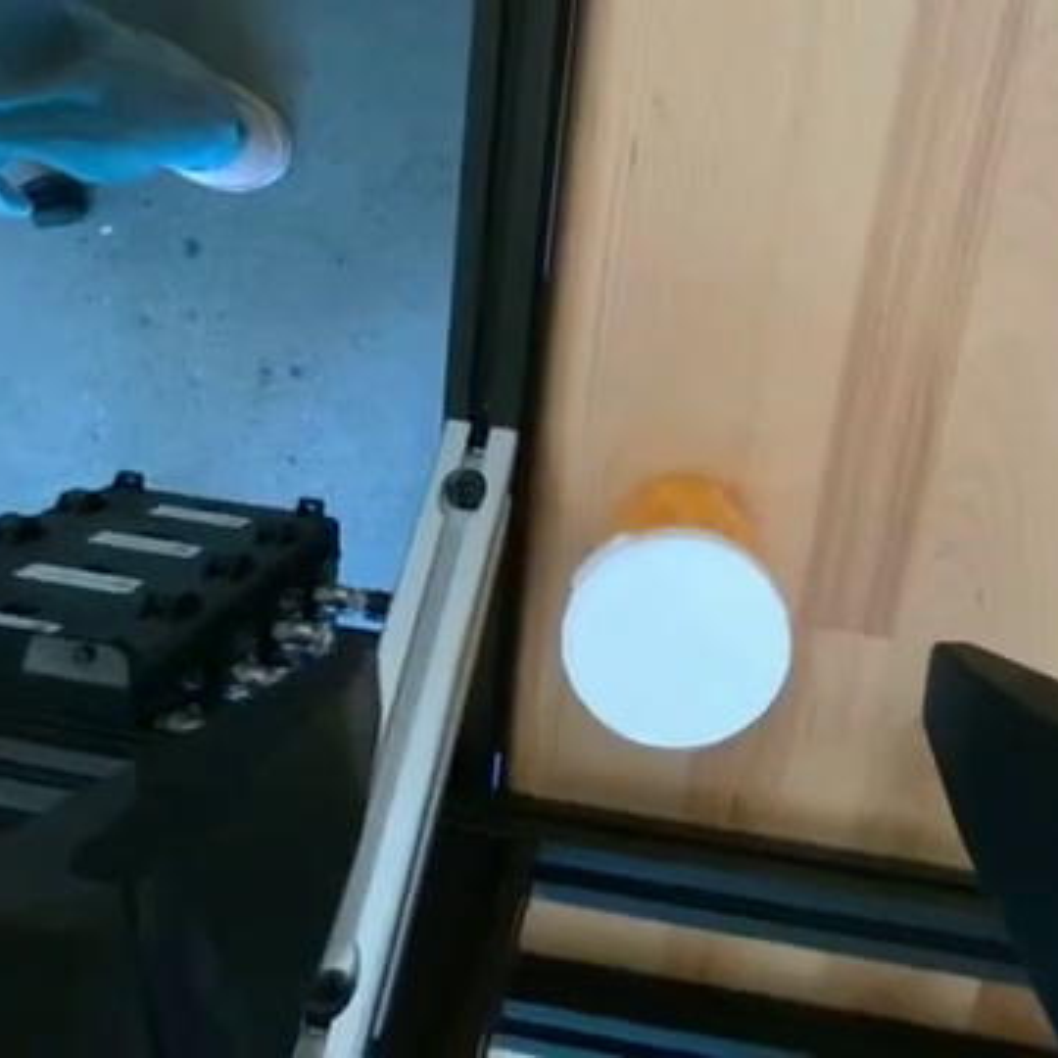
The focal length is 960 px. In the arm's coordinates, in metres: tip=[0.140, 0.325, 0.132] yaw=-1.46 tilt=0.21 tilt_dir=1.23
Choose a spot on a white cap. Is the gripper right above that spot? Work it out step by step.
White cap: at (677, 618)
Spot straight below the gripper: (725, 455)
Error right in the picture ≈ -0.006 m
Error up in the picture ≈ -0.019 m
Picture right, in the arm's axes = (cos(yaw), sin(yaw)) = (cos(-1.46), sin(-1.46)) = (0.111, -0.994)
Picture up, in the arm's axes = (-sin(yaw), cos(yaw)) = (0.994, 0.111)
Move = error right · picture right + error up · picture up = -0.006 · (0.111, -0.994) + (-0.019) · (0.994, 0.111) = (-0.020, 0.004) m
New position = tip + move = (0.140, 0.325) + (-0.020, 0.004) = (0.120, 0.329) m
Distance to move = √((-0.020)² + 0.004²) = 0.02040 m
Lined up (within 0.02 m)? 0.02040 ≥ 0.02, so no
